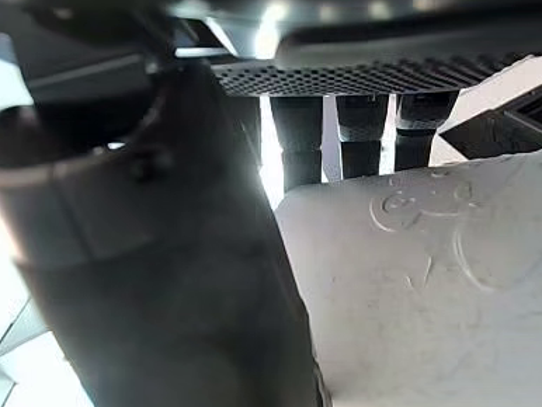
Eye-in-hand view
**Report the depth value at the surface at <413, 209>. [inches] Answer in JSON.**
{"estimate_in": 4.1}

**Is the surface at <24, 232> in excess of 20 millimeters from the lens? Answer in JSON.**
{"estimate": true}

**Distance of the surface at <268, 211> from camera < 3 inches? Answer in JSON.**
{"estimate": true}

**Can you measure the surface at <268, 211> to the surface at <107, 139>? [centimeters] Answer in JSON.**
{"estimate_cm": 2.2}

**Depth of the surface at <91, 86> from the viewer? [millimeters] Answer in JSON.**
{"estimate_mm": 53}

